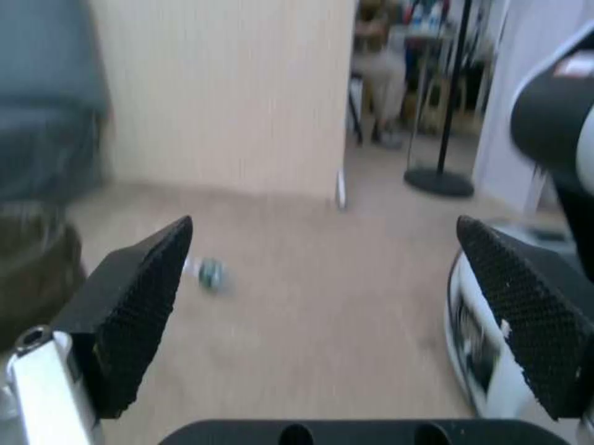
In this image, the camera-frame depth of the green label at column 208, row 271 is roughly 89 centimeters.
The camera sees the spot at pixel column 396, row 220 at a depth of 139 centimeters.
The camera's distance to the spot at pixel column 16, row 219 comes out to 62 centimeters.
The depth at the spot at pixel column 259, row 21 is 132 centimeters.
